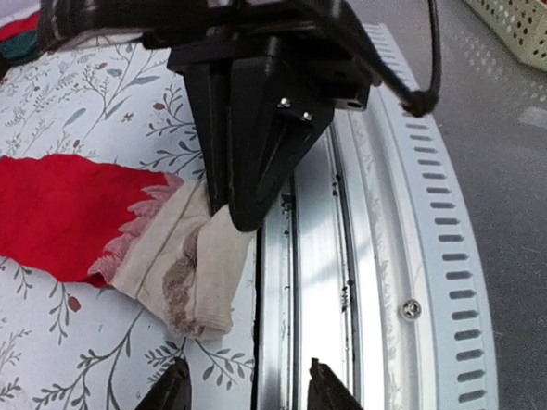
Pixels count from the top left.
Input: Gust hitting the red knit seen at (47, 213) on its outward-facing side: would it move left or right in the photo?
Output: right
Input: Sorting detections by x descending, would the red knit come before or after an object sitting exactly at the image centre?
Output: after
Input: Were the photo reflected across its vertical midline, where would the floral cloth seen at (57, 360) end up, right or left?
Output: right
